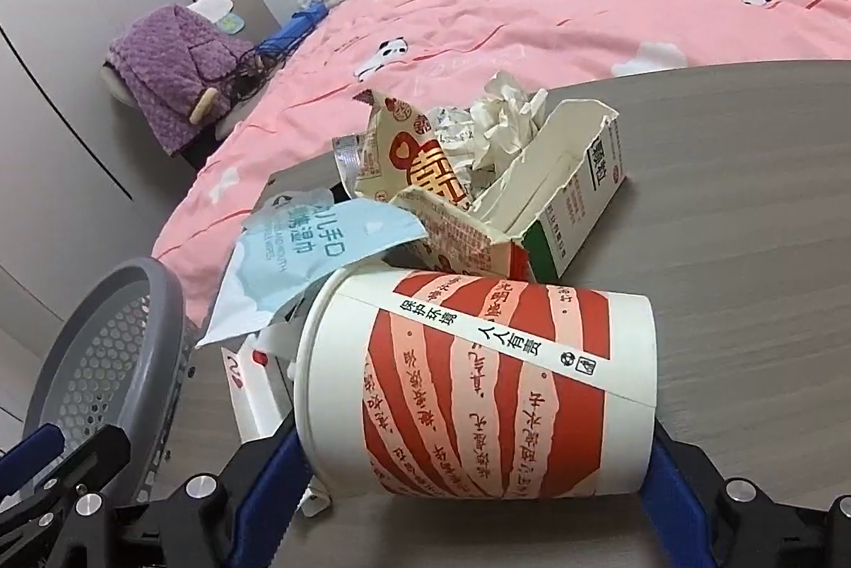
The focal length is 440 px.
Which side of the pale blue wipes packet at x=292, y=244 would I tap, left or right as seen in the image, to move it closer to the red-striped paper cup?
left
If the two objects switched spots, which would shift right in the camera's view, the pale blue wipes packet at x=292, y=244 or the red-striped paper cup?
the pale blue wipes packet
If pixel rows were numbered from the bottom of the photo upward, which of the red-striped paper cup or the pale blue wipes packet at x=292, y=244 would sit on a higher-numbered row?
the pale blue wipes packet
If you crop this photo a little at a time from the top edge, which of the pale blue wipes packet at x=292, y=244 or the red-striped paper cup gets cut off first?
the pale blue wipes packet
